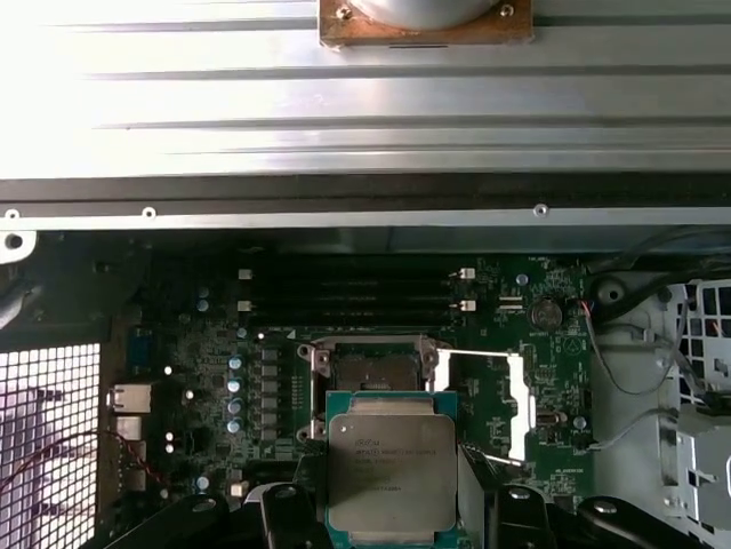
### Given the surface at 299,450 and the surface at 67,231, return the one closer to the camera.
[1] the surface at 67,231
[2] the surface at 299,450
[1] the surface at 67,231

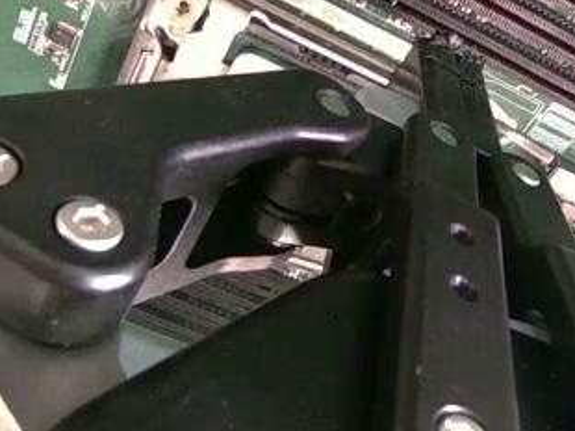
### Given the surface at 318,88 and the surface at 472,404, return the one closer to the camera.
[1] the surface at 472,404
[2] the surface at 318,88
[1] the surface at 472,404

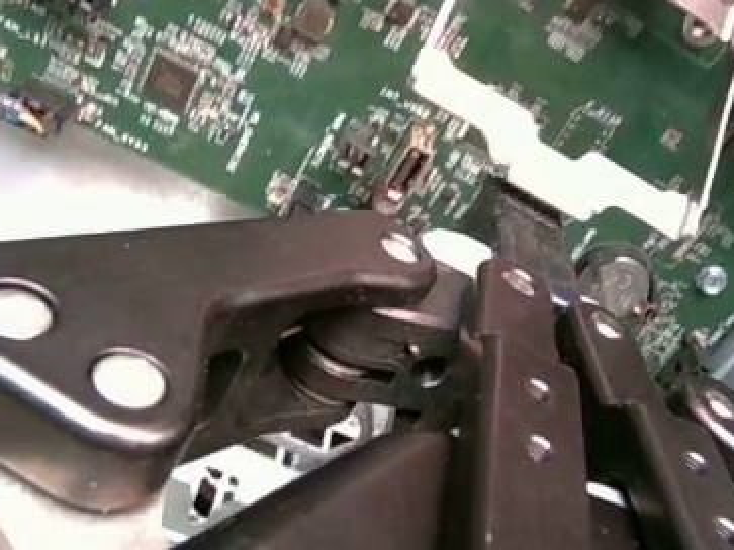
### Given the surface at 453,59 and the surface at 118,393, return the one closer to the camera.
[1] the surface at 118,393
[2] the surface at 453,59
[1] the surface at 118,393

